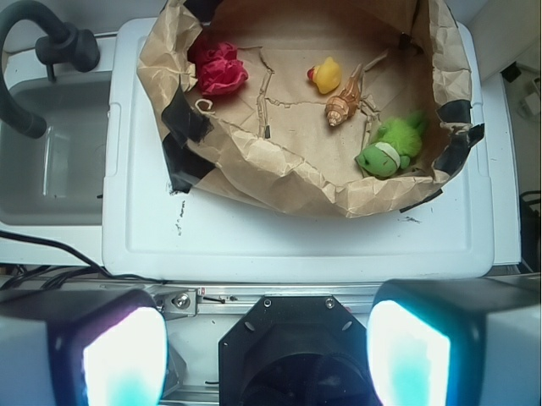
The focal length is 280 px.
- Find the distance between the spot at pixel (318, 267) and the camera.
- 10.8 in.
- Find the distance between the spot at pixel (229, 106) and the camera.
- 11.8 in.
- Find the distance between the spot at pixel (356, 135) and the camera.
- 11.6 in.
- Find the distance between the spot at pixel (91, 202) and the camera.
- 11.9 in.
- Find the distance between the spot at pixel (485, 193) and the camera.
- 11.0 in.
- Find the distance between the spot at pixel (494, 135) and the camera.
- 11.2 in.
